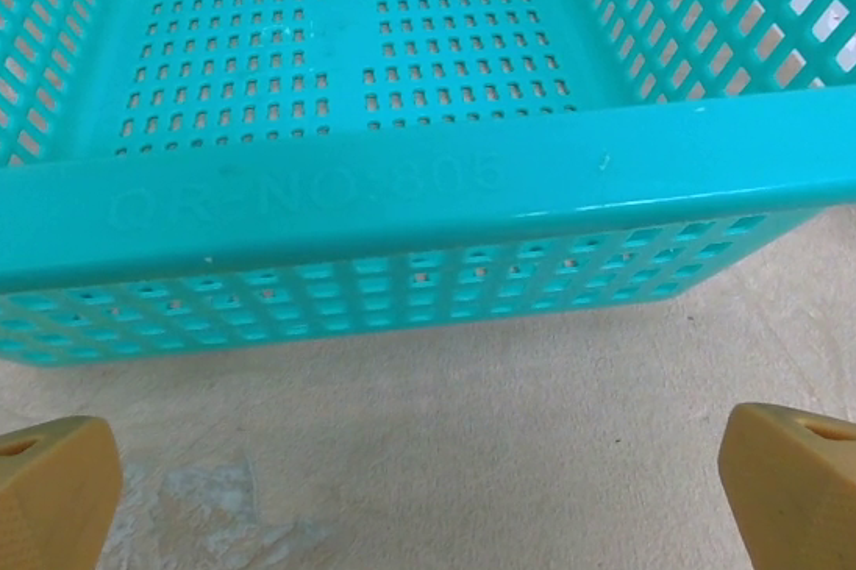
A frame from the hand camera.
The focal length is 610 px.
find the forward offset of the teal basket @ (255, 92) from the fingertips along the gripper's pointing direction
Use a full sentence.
The gripper's remaining advance to be level with the teal basket @ (255, 92) is 15.6cm.

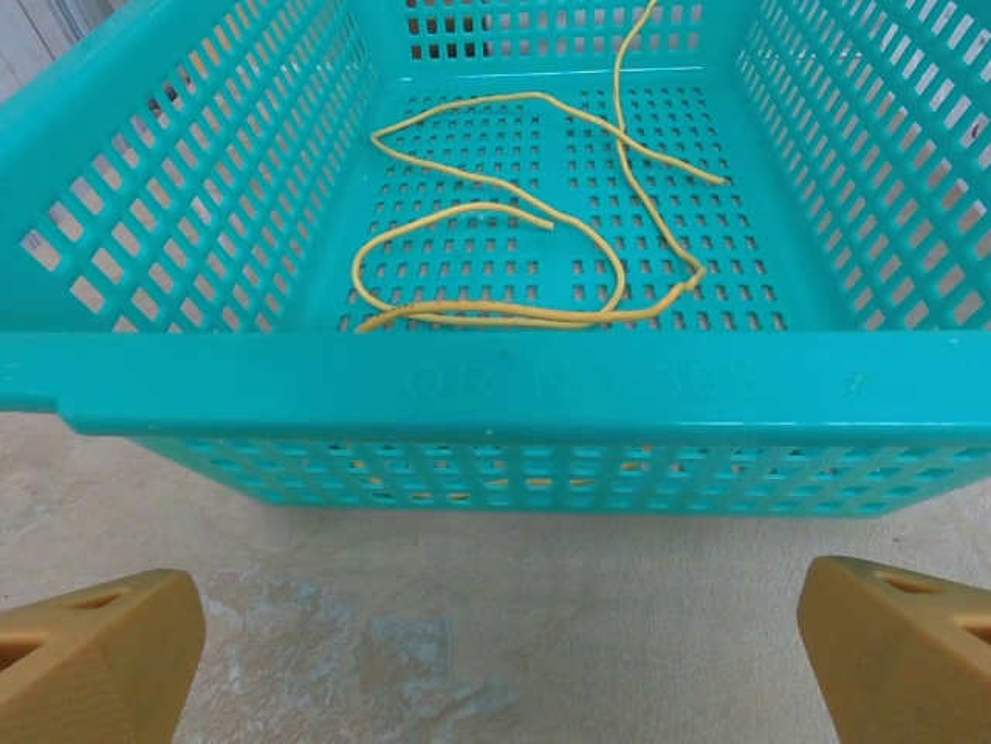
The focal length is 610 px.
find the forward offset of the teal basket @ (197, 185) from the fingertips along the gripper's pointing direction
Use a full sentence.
The gripper's remaining advance to be level with the teal basket @ (197, 185) is 12.3cm.

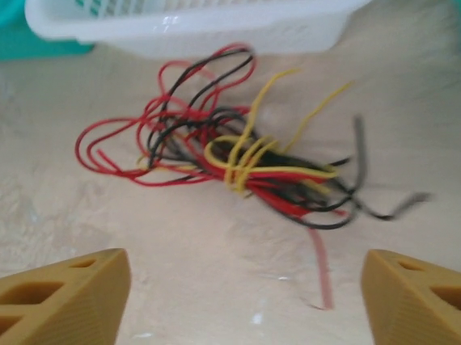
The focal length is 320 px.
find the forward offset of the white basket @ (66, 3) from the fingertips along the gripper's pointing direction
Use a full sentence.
The gripper's remaining advance to be level with the white basket @ (66, 3) is 21.6cm.

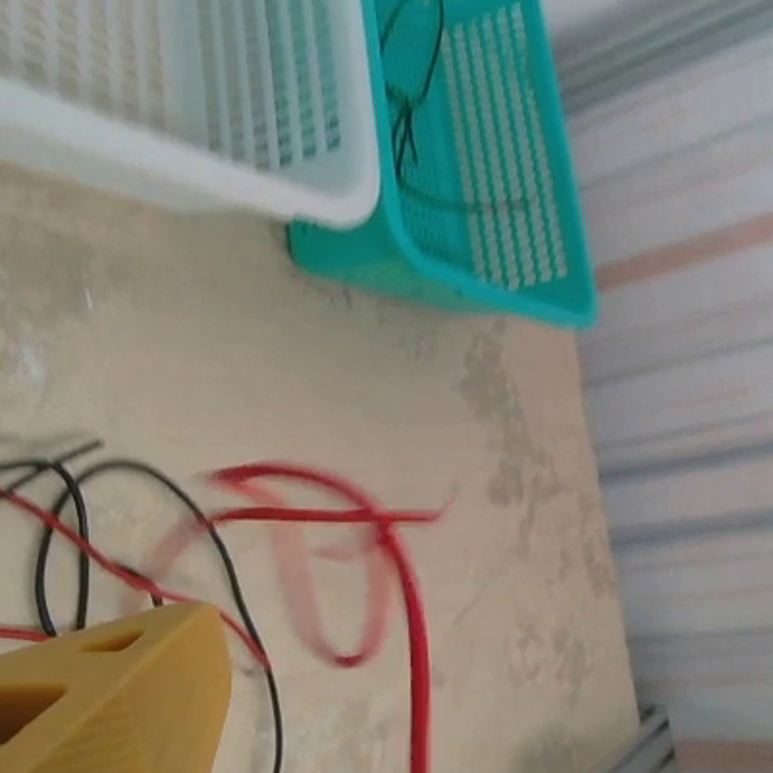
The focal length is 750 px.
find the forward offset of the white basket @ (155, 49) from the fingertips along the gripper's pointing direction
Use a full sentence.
The gripper's remaining advance to be level with the white basket @ (155, 49) is 36.3cm.

